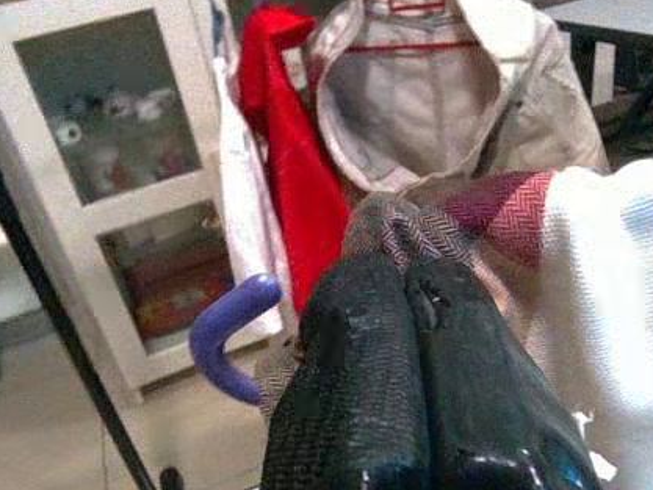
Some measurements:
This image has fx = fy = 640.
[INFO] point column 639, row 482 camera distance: 0.101 metres
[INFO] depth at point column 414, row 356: 0.068 metres
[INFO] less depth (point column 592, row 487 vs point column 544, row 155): point column 592, row 487
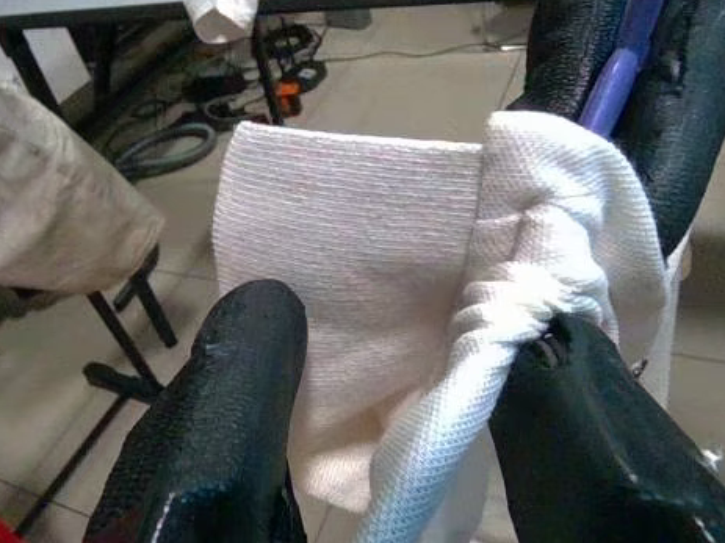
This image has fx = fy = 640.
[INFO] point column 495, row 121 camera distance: 0.084 metres
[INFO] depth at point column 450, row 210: 0.093 metres
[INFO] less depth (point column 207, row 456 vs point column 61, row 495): point column 207, row 456
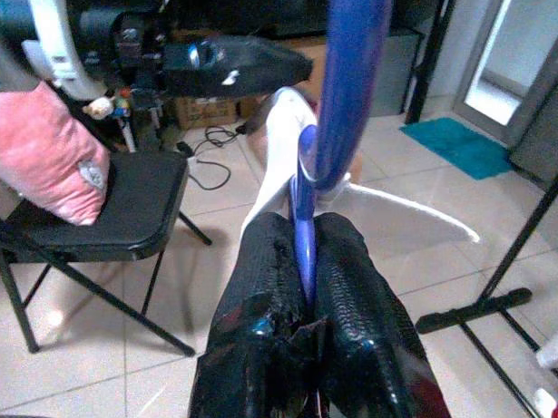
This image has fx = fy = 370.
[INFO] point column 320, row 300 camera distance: 0.064 metres
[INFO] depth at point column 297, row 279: 0.066 metres
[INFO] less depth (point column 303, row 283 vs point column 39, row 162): point column 303, row 283
